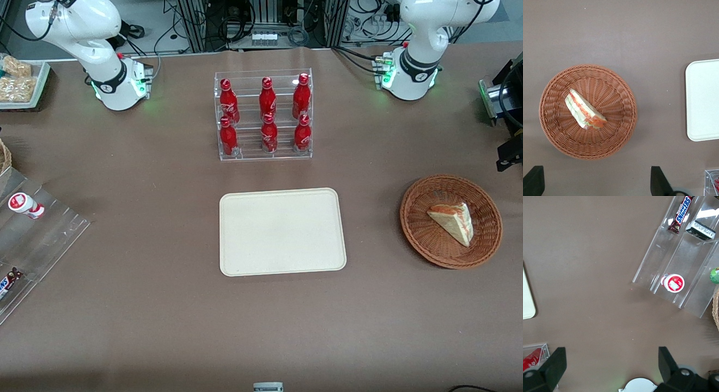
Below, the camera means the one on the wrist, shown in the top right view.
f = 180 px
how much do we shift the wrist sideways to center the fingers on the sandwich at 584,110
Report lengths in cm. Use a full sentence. For the fingers to line up with the sandwich at 584,110, the hand should shift 6.2 centimeters to the left.
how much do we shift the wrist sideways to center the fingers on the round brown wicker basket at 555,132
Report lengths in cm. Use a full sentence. For the fingers to line up with the round brown wicker basket at 555,132, the hand should shift 16.8 centimeters to the left.
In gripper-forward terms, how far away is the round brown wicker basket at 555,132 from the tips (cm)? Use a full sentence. Measured along the approach axis, the fingertips are short of the round brown wicker basket at 555,132 by 40.9 centimeters.
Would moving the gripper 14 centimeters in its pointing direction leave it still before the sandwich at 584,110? yes
